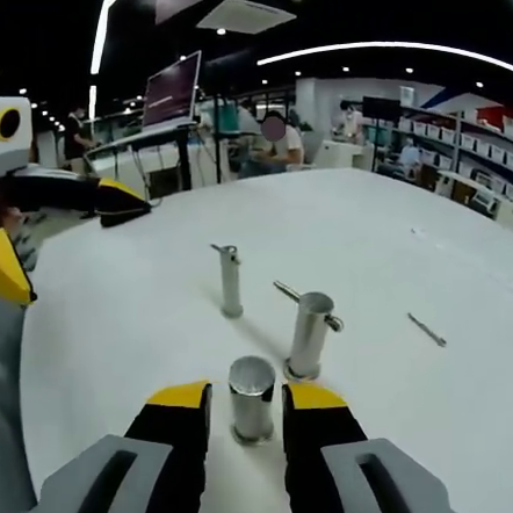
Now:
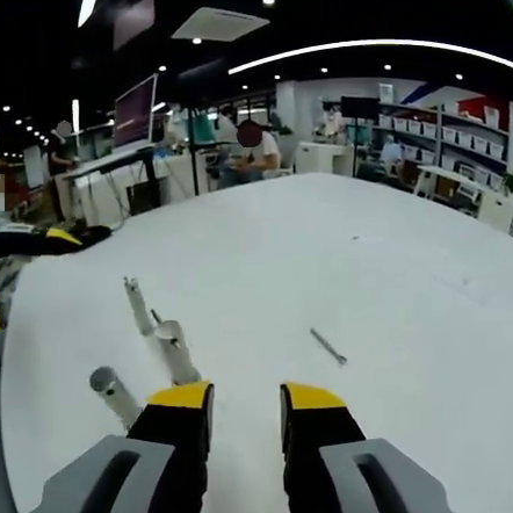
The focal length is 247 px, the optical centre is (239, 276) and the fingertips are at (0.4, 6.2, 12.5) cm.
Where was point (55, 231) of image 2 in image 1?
[108, 181]
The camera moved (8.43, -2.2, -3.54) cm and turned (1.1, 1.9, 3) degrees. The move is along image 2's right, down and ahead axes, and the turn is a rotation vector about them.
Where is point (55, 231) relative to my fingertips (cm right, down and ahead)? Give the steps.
Same point in image 1: (108, 181)
Lens distortion: too large to triangulate
Depth ≈ 22.2 cm
Right of the camera ≈ -21.1 cm
Down from the camera ≈ -5.2 cm
From the fingertips = (right, down, depth) - fingertips = (-21.1, -5.2, 22.2) - (0.4, 6.2, 12.5) = (-21.5, -11.4, 9.7) cm
Between the fingers? no
